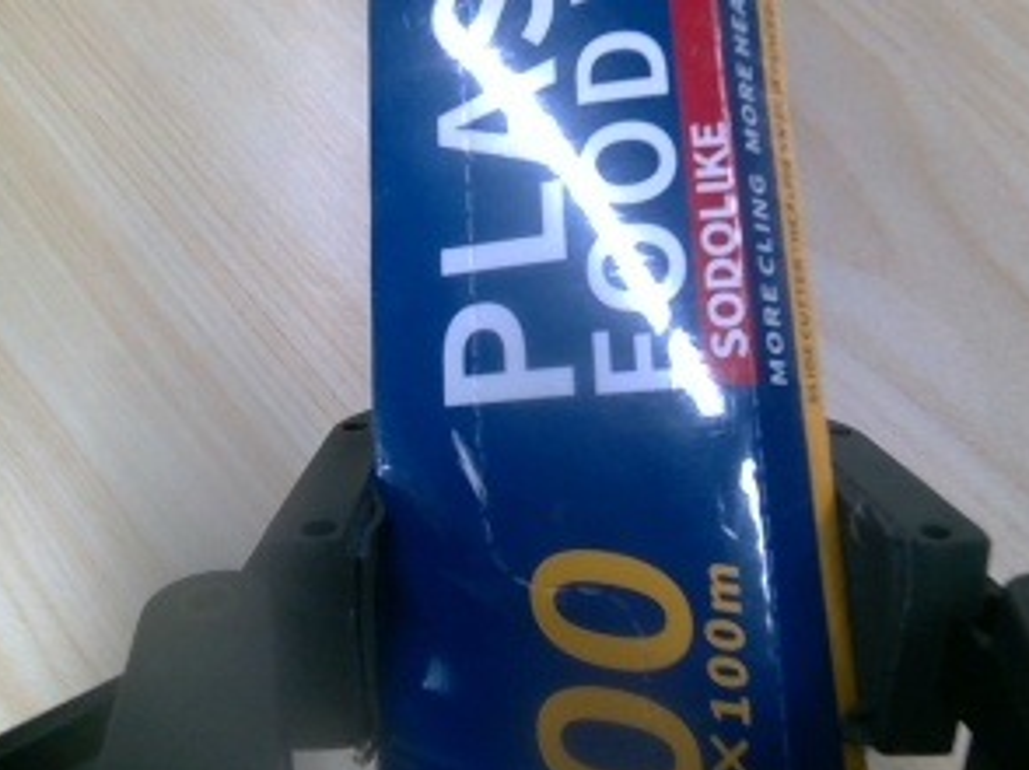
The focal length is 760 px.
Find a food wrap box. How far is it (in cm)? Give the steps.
Location: (610, 635)
Endpoints: (375, 422), (823, 417)
Apparent span = √((823 − 375)² + (422 − 417)²) = 448 px
Physical span ≈ 4.6 cm
Distance from the camera = focal length × physical span ÷ apparent span = 760 × 4.6 ÷ 448 = 7.8 cm
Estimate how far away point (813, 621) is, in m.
0.072
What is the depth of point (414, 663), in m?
0.077
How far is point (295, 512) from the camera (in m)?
0.076
